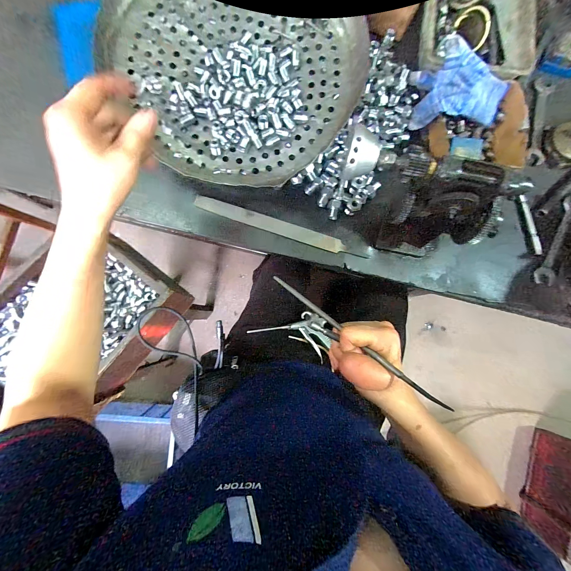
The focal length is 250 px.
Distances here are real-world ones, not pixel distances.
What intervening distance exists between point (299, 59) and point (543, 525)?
1.60 meters

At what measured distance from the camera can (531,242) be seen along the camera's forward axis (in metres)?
0.43

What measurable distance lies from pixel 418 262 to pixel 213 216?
357 mm

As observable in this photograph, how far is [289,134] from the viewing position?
0.38 m

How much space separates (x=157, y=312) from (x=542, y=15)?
915 millimetres

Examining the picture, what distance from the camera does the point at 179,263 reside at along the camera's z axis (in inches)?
39.19

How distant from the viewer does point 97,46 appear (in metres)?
0.37

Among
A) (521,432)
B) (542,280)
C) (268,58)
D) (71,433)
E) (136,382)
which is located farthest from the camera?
(521,432)

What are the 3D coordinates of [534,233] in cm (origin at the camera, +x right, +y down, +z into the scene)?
(42.6, -8.8, 43.0)

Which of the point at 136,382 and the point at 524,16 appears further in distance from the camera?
the point at 136,382

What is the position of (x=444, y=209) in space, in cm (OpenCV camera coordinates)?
(20.5, -9.8, 32.3)

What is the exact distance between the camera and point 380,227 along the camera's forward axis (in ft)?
1.40

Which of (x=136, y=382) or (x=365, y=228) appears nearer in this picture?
(x=365, y=228)

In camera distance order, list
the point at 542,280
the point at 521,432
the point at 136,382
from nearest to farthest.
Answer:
1. the point at 542,280
2. the point at 136,382
3. the point at 521,432

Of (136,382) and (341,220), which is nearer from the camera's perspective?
(341,220)

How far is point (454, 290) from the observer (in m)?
0.43

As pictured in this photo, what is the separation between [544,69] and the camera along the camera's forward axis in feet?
1.57

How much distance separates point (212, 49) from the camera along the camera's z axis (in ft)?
1.31

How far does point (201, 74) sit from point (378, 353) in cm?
46.5

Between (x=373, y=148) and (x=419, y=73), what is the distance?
0.999 feet

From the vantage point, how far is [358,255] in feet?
1.39

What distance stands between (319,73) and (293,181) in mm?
168

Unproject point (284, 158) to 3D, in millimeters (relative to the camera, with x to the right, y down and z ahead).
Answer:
(-1, -197, 389)
